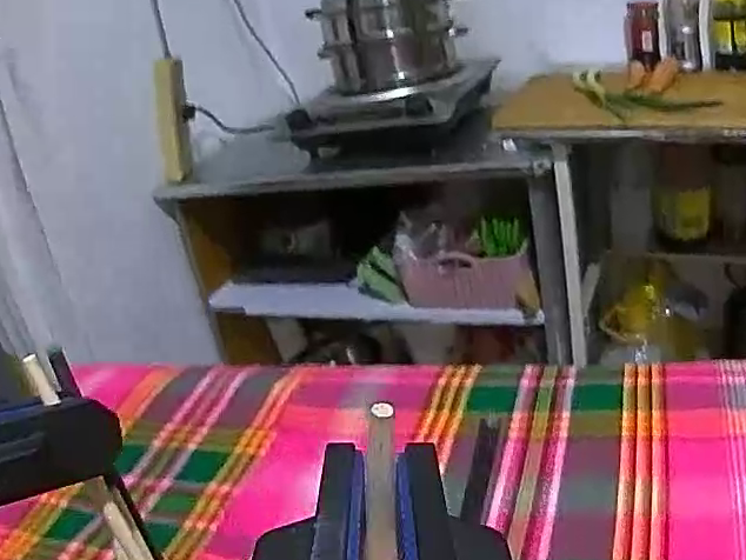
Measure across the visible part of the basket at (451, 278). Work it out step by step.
True size ≈ 21.9 cm
Edge pixels: (404, 289), (531, 275)
Apparent size = √((531 − 404)² + (289 − 275)²) = 128 px
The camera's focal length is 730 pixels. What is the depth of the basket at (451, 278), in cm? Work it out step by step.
Depth = focal length × true size ÷ apparent size = 730 × 21.9 ÷ 128 = 124.9 cm
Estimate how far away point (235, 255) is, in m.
1.48
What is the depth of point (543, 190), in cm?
105.9
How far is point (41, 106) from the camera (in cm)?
108.4
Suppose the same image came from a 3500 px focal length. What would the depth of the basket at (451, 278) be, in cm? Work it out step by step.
Depth = focal length × true size ÷ apparent size = 3500 × 21.9 ÷ 128 = 598.8 cm
